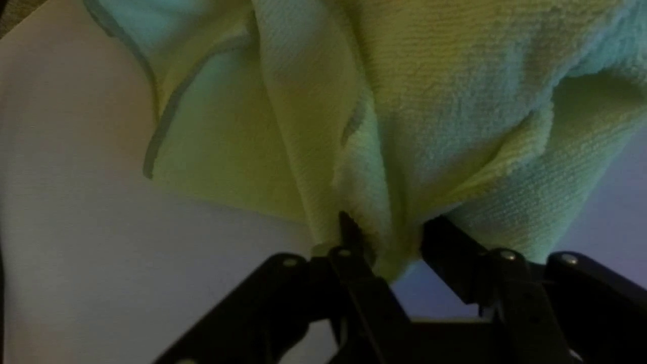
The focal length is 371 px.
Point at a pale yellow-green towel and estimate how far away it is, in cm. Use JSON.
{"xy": [470, 116], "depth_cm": 12.8}
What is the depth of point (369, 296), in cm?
9.6
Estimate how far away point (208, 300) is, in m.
0.216
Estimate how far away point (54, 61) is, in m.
0.234
